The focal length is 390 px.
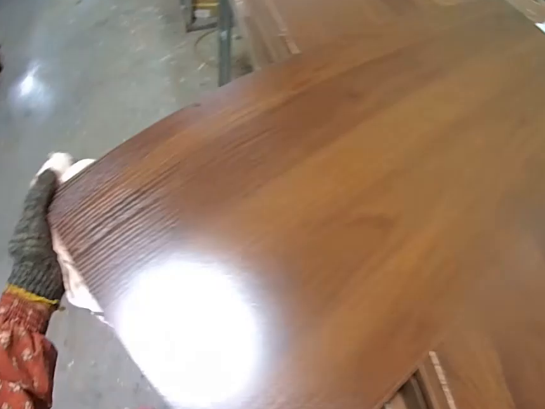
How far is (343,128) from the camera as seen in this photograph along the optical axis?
42.2 cm

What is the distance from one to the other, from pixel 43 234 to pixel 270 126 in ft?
0.854

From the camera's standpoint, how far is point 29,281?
0.313 metres

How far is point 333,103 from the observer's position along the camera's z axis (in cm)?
44.3

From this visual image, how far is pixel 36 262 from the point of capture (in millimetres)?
319

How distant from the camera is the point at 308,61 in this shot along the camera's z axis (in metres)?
0.491

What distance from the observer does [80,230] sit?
13.28 inches

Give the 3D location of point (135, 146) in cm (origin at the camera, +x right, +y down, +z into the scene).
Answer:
(-14.4, -6.4, 39.2)

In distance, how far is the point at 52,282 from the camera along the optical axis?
1.088ft

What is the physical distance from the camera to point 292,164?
395 mm

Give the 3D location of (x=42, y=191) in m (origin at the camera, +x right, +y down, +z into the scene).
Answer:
(-0.227, -0.022, 0.338)

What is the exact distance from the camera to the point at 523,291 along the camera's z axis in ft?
1.143

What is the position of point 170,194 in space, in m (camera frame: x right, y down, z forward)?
(-0.097, -0.012, 0.363)
